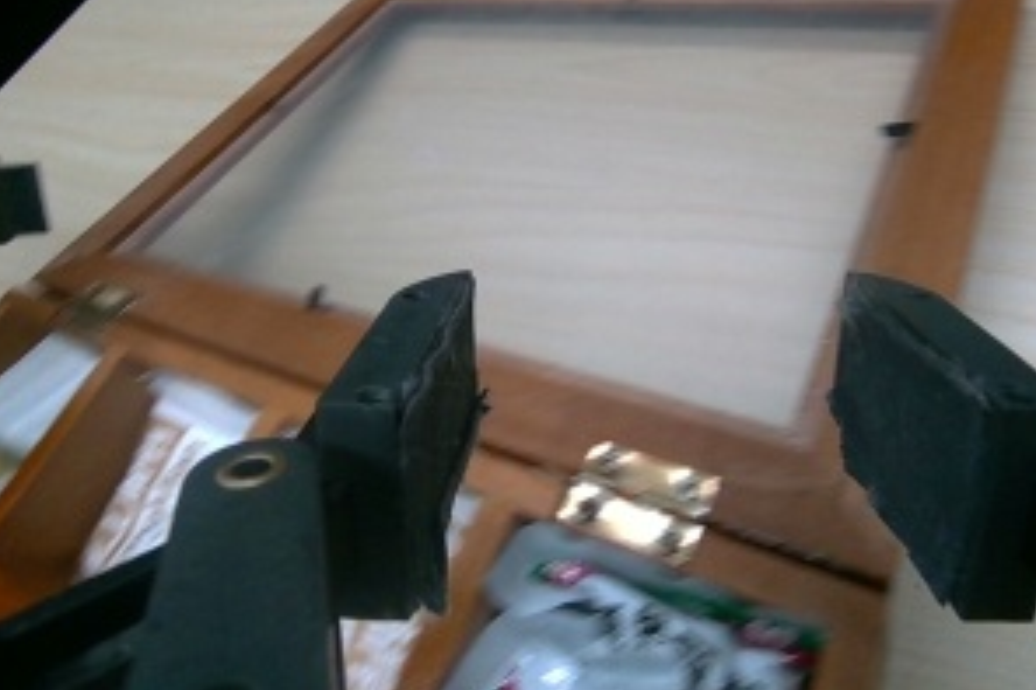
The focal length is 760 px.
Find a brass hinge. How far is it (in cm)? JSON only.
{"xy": [638, 499], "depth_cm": 13.2}
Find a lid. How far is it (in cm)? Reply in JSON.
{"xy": [656, 141], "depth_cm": 24.9}
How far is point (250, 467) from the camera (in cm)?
6.6
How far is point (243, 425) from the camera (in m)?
0.183
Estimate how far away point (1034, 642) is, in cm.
14.5
